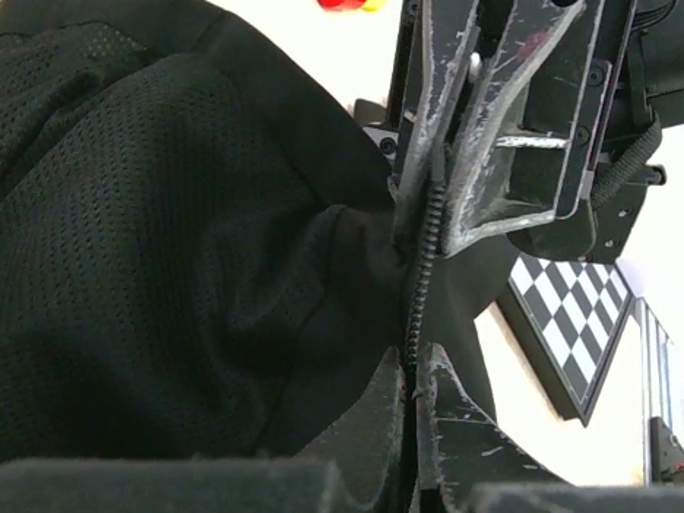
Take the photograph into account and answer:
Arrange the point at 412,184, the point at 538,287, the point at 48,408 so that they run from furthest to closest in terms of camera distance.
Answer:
the point at 538,287 > the point at 48,408 > the point at 412,184

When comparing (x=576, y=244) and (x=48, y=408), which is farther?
(x=576, y=244)

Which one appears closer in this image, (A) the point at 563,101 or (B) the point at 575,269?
(A) the point at 563,101

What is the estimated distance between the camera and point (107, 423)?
0.729ft

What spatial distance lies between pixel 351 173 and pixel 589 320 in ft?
1.448

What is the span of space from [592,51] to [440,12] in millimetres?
51

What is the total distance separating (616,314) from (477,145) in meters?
0.609

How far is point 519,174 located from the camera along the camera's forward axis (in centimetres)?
18.5

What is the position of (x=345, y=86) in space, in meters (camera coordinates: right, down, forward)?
(0.004, -0.130, 0.493)

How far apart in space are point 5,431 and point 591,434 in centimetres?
47.8

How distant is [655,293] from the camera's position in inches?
33.13

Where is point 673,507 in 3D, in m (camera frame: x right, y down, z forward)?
(0.017, 0.013, 0.031)

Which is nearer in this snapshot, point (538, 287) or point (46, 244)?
point (46, 244)

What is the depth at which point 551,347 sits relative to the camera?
519 millimetres

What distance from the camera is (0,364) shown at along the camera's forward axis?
0.218 m

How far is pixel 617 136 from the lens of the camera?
27.2cm

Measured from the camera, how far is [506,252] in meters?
0.449

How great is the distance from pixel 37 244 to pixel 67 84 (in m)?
0.068

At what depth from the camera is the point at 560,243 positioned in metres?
0.292

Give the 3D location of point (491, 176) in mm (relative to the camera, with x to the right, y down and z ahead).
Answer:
(39, -21, 162)

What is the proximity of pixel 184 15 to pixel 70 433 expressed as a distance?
0.543 feet

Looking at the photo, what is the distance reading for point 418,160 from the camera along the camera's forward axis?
0.456 feet

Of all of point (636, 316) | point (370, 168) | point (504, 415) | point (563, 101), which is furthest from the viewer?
point (636, 316)
